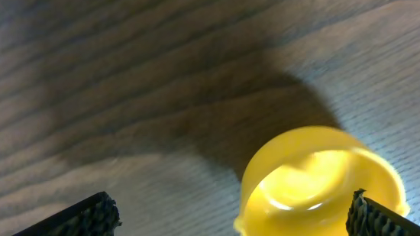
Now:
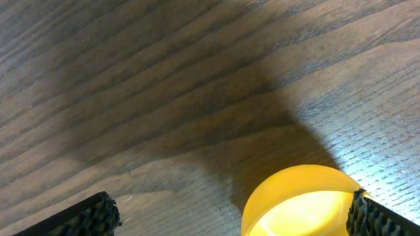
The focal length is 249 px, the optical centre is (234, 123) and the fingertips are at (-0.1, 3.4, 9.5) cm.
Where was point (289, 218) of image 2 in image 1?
[290, 183]
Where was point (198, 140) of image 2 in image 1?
[191, 99]
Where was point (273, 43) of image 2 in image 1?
out of view
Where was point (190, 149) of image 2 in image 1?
[182, 108]
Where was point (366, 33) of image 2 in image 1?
out of view
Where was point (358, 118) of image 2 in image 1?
[364, 81]
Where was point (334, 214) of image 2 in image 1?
[337, 179]
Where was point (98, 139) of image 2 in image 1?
[77, 95]
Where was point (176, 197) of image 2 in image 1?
[165, 162]
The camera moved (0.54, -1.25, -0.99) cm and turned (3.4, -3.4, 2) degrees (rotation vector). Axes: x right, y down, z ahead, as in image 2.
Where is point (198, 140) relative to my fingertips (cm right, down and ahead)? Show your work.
In image 1: (191, 99)
Lens distortion: small
Without the rotation = (191, 99) rotated by (-3.4, 3.4, -2) degrees = (206, 115)
Shift in y = 115 − 140 = -25 px
Pixels from centre = 115 − 123 = -8 px
Depth = (focal length × move down − pixels from centre × move ahead) ÷ shift = (249 × (-1.25) − (-8) × (-0.99)) ÷ (-25) = (-311.25 − 7.92) ÷ (-25) = -319.17 ÷ (-25) = 12.8 cm
Right of the camera = (x − centre x) × depth ÷ focal length = (198 − 234) × 12.8 ÷ 249 = -1.9 cm
Down from the camera = (y − centre y) × depth ÷ focal length = (140 − 123) × 12.8 ÷ 249 = 0.9 cm
Offset = (right, down, depth) − fingertips = (-1.9, 0.9, 12.8) − (-0.1, 3.4, 9.5) = (-1.8, -2.5, 3.3) cm
Between the fingers? no
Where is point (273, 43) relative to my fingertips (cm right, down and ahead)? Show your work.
In image 1: out of view, so can't triangulate
Depth ≈ 11.8 cm
Right of the camera = (x − centre x) × depth ÷ focal length = (273 − 234) × 11.8 ÷ 249 = 1.8 cm
Down from the camera = (y − centre y) × depth ÷ focal length = (43 − 123) × 11.8 ÷ 249 = -3.8 cm
Offset = (right, down, depth) − fingertips = (1.8, -3.8, 11.8) − (-0.1, 3.4, 9.5) = (1.9, -7.2, 2.3) cm
Between the fingers? no
